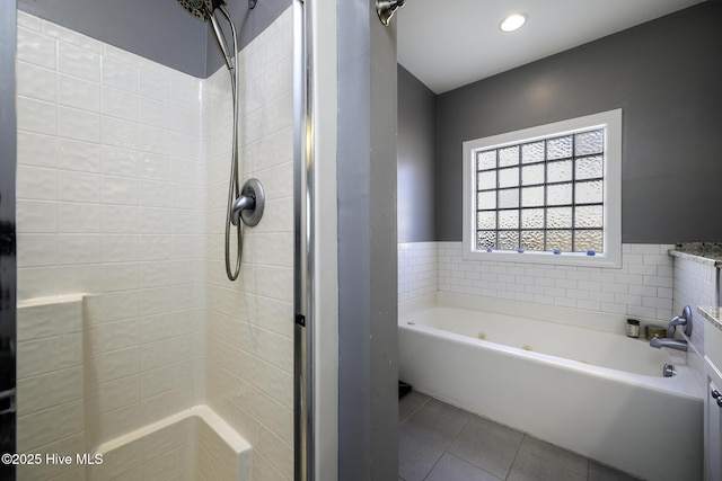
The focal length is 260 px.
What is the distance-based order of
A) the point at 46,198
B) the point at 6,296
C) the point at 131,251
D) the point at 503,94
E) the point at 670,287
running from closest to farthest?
the point at 6,296, the point at 46,198, the point at 131,251, the point at 670,287, the point at 503,94

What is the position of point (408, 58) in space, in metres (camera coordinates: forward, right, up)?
(2.27, 0.42, 1.61)

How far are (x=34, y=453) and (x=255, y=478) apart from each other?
687mm

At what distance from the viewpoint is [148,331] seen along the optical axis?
1086 mm

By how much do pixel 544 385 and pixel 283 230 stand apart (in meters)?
1.69

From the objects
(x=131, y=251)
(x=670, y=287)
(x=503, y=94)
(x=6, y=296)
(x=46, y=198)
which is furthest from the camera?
(x=503, y=94)

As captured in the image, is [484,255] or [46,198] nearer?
[46,198]

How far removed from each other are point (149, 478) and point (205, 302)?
70cm

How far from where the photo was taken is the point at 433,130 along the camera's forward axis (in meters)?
2.78

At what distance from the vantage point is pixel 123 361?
1021 mm

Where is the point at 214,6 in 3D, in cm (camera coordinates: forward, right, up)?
(91, -51, 83)

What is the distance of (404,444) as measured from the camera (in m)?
1.47

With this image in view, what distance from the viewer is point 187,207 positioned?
1200mm

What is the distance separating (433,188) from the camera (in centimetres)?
279

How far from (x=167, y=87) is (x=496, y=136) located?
2553mm

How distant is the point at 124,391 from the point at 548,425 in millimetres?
2097

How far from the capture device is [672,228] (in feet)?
5.78

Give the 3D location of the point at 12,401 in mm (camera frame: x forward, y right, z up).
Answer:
(507, -684, -317)

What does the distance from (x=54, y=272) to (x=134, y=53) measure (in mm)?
893

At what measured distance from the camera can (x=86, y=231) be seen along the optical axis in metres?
0.95

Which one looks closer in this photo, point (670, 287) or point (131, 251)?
point (131, 251)

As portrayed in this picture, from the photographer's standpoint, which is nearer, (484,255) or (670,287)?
(670,287)

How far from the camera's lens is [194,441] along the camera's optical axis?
1.16m
